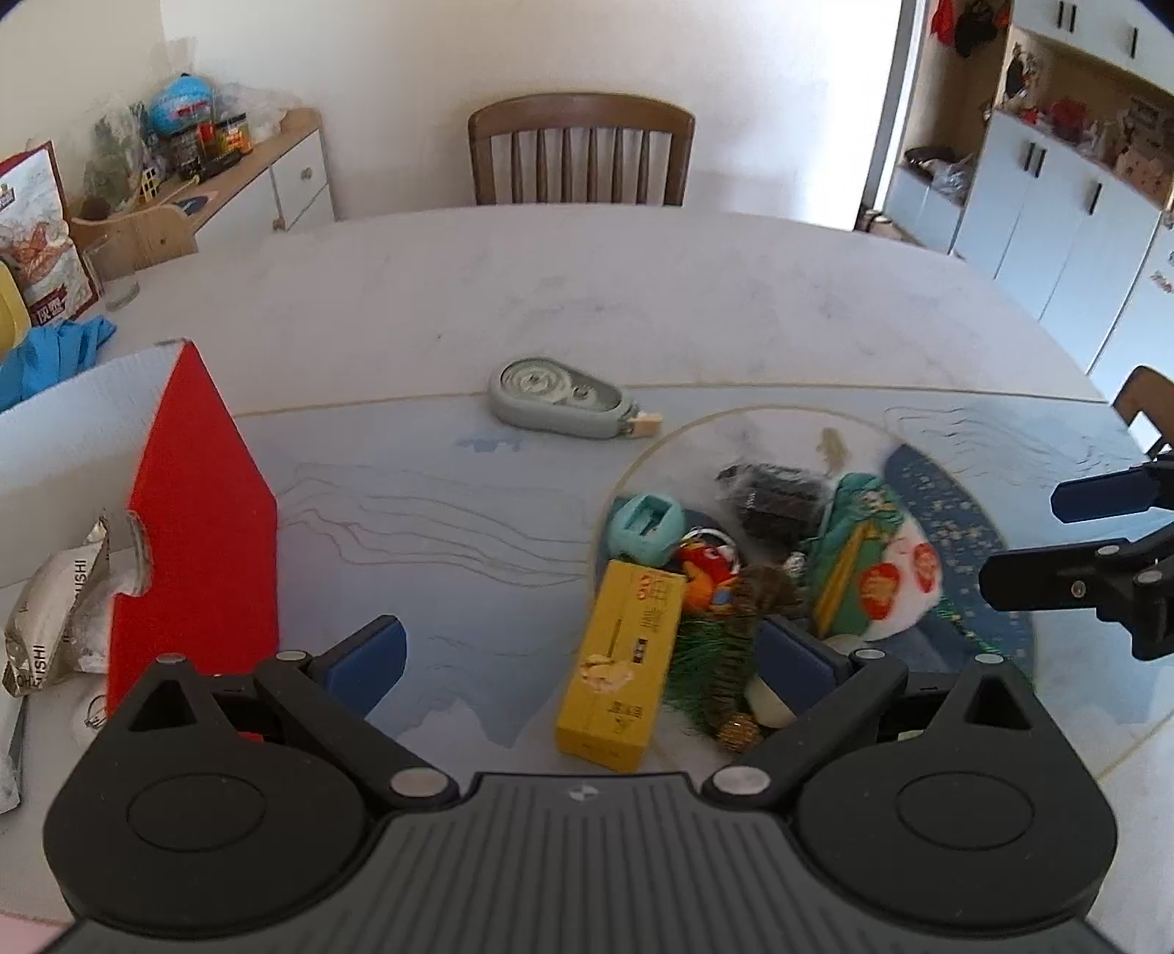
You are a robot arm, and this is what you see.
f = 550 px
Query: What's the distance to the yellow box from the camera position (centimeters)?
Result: 17.3 cm.
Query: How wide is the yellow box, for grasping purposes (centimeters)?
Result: 3.0 cm.
